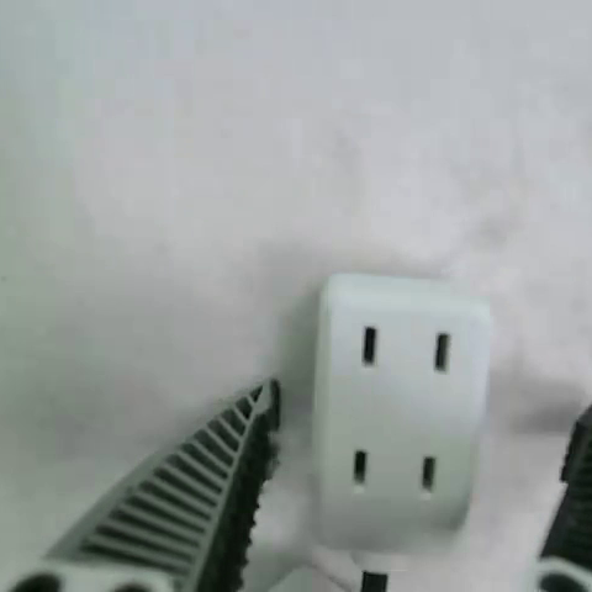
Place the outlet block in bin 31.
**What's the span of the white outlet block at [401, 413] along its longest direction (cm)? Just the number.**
6.0

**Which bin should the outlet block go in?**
Bin 31

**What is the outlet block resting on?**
The outlet block is on a pale, whitish surface.

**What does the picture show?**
A white two-outlet block sits on a pale surface between the ribbed fingers of a gripper.

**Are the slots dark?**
Yes, they are dark.

